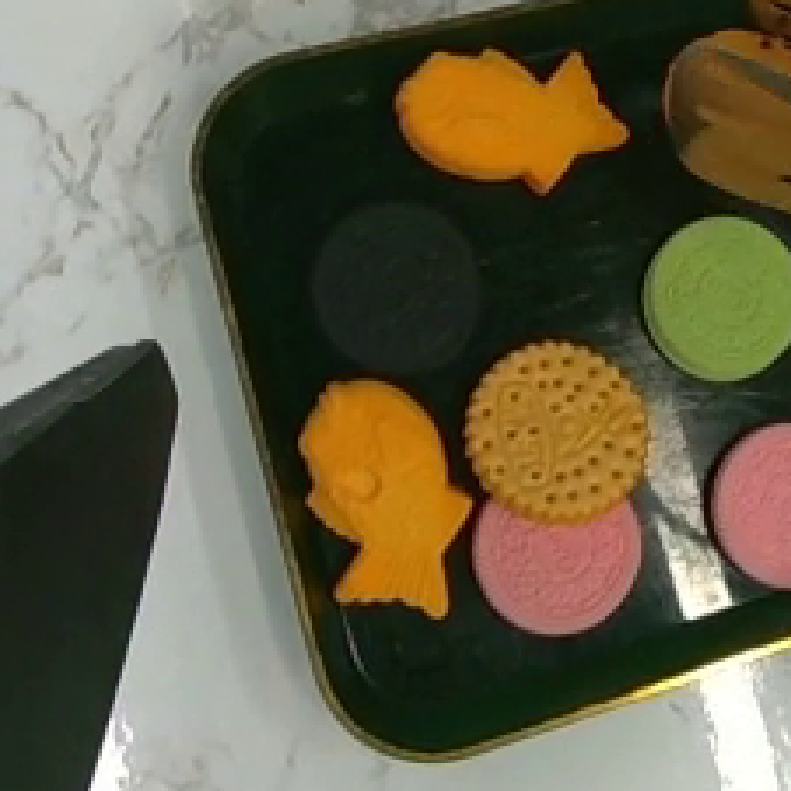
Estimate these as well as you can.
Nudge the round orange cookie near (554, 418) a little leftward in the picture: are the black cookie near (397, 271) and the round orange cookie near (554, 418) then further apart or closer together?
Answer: Closer together
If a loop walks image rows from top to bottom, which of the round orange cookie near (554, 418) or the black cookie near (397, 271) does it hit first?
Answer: The black cookie
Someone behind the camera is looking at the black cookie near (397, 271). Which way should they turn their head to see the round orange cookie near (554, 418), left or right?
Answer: Right
